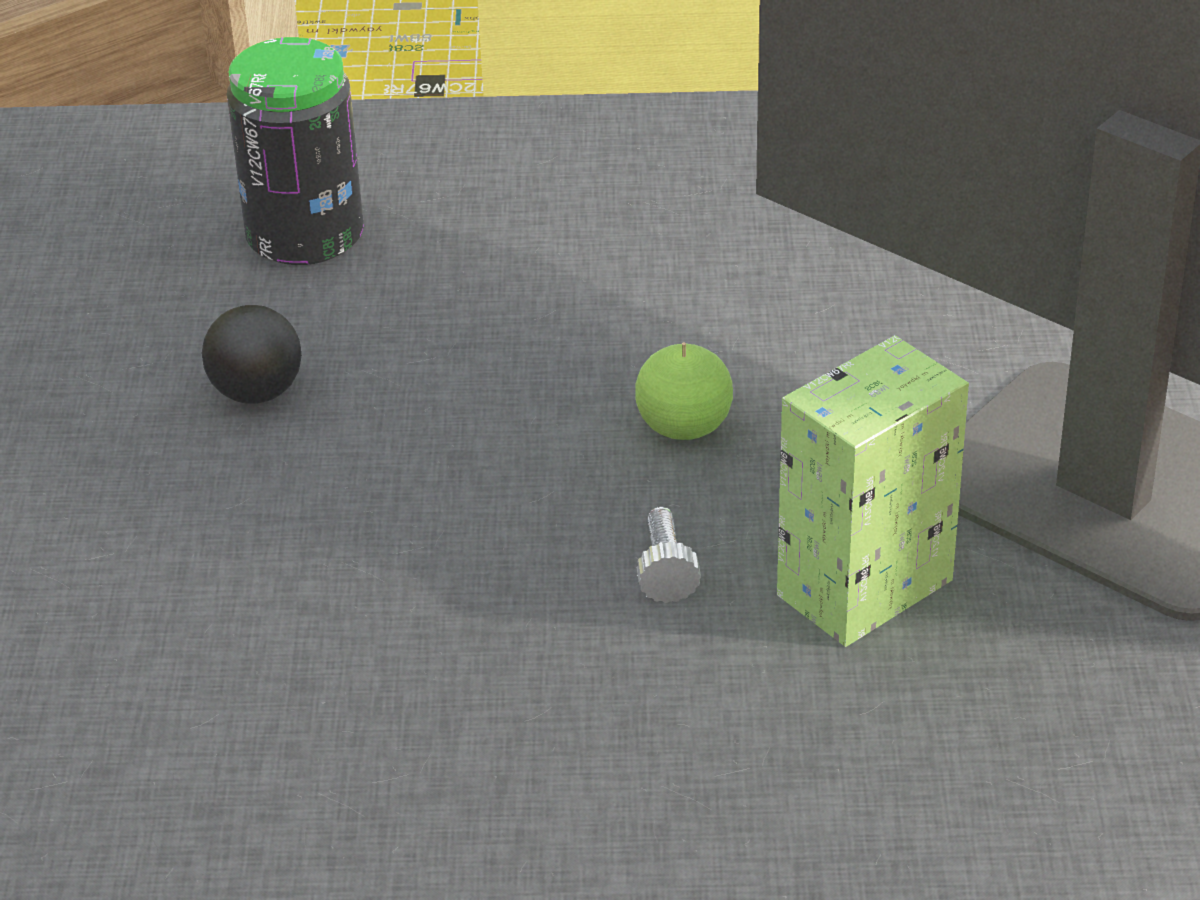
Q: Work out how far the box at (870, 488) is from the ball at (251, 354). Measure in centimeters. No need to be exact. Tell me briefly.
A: Approximately 45 centimeters.
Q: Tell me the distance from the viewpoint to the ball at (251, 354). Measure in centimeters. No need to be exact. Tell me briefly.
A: Roughly 175 centimeters.
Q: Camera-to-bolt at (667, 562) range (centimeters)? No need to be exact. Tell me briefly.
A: I'd say 161 centimeters.
